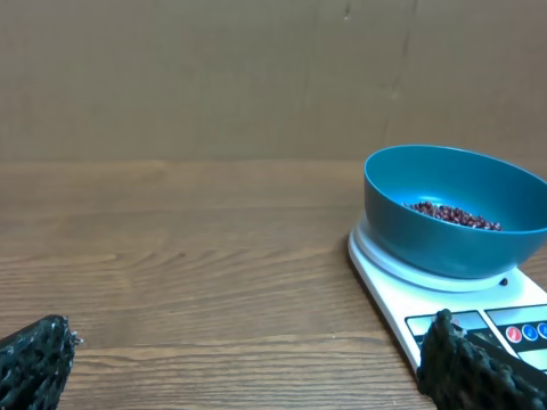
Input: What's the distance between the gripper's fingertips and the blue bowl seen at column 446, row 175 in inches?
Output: 15.1
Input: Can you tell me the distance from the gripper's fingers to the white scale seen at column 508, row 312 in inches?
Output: 12.1
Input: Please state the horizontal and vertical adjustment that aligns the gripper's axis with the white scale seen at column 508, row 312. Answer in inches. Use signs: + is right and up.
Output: 8.4, -5.6
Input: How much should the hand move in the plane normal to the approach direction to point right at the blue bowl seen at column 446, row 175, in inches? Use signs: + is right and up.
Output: 8.4, -3.0
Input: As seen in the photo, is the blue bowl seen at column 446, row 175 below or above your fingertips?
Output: above
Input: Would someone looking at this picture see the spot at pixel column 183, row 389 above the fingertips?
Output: no
